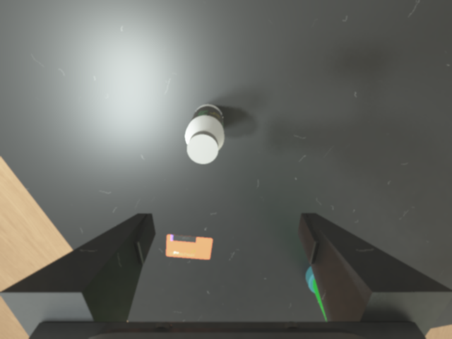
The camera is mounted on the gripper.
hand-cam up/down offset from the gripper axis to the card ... 10.0 inches down.
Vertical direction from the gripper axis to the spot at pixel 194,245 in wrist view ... Down.
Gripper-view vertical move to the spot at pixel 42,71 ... Up.
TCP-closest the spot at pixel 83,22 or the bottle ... The bottle.
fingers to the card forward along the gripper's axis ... 9.2 inches.
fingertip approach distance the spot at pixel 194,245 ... 9.2 inches.
